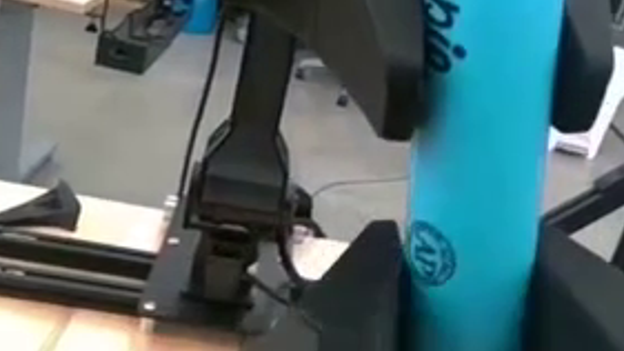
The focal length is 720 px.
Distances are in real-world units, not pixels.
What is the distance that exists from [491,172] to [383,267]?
0.02 metres

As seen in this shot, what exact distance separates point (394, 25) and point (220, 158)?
49.9 cm

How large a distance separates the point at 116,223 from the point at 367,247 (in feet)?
2.26

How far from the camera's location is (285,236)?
2.056 ft

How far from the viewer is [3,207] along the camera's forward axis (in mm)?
744

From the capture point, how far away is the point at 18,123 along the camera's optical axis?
7.301 ft

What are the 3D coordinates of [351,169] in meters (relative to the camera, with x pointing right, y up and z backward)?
(0.182, 0.027, -3.144)

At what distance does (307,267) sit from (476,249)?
2.173 ft

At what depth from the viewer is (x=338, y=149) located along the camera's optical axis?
10.860 ft

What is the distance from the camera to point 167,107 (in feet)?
10.29

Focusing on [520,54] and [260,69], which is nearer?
[520,54]

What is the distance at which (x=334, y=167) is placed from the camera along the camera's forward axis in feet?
10.27

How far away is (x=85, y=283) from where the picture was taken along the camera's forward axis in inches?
25.43

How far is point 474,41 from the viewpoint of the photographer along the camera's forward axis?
0.08 meters

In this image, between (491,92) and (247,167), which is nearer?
(491,92)

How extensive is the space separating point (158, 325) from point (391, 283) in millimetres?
581

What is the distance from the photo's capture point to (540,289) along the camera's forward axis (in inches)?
3.37

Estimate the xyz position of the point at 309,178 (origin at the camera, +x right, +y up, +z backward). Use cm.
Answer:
(-0.1, -1.1, -300.4)

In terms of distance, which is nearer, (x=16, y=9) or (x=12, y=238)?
(x=12, y=238)

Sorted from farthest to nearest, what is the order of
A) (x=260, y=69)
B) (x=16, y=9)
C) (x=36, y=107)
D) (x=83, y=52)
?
(x=83, y=52)
(x=36, y=107)
(x=16, y=9)
(x=260, y=69)

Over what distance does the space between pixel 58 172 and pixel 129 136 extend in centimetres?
40.1

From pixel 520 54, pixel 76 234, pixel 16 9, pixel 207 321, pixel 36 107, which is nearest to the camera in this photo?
pixel 520 54

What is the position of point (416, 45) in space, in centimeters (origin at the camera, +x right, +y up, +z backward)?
(1.2, 1.5, -8.0)
